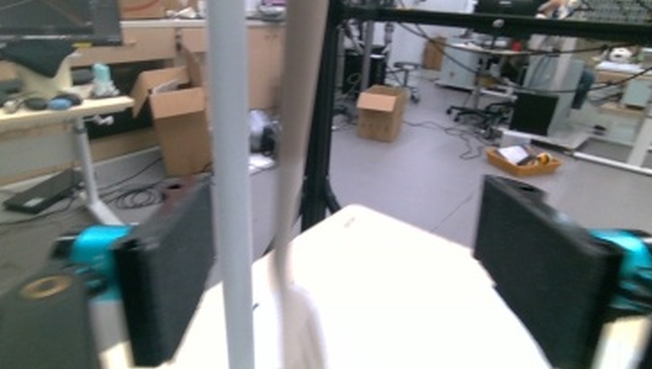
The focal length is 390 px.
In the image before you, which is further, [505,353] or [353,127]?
[353,127]

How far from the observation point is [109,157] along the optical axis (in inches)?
95.22

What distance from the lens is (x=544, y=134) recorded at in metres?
3.235

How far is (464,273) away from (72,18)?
1.692 meters

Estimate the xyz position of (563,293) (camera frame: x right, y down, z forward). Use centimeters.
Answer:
(4.3, 2.0, 7.2)

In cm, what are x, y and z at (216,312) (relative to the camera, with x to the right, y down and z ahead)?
(-14.3, 16.7, 49.8)

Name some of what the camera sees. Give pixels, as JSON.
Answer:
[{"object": "pale handle", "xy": [296, 145]}, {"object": "pole", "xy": [228, 180]}]

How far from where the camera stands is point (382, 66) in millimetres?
3751

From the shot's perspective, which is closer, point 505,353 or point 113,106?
point 505,353

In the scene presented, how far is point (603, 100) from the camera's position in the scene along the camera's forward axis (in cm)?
458.5

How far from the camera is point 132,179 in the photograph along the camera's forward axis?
218.8 centimetres

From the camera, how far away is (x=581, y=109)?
4.229m

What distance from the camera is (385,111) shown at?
292.6 centimetres

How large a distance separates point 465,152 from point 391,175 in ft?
2.709

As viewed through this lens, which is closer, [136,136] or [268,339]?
[268,339]

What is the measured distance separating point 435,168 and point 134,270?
8.846 feet

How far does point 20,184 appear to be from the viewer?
203.1 centimetres

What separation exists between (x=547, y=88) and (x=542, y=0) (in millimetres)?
744
